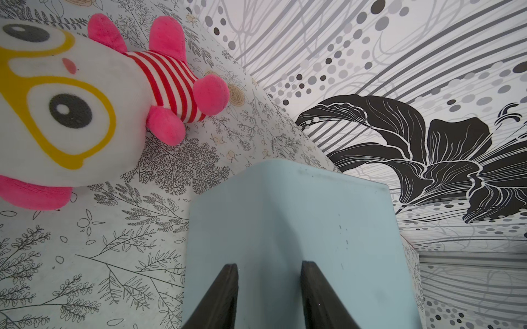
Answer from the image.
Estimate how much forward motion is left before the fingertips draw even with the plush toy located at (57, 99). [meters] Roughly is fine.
0.07 m.
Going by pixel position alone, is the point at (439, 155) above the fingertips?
Yes.
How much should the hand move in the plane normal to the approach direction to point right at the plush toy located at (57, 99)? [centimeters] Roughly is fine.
Shift 14 cm to the left and 7 cm up.
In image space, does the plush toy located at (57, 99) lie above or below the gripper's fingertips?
In the photo, the plush toy located at (57, 99) is above the gripper's fingertips.
